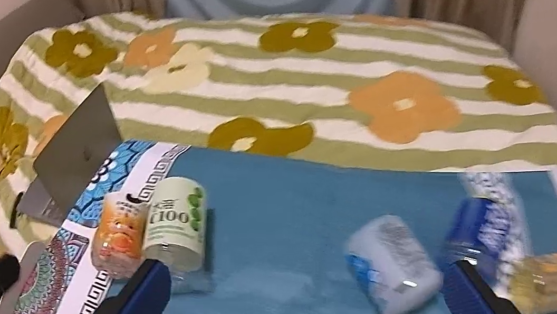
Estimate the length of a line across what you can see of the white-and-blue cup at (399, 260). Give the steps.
Physical span ≈ 6.6 cm
Edge pixels: (360, 288), (423, 245)
Span in the image = √((423 − 360)² + (288 − 245)²) = 76 px
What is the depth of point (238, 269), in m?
0.321
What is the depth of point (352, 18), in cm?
114.2
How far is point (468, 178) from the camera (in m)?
0.391
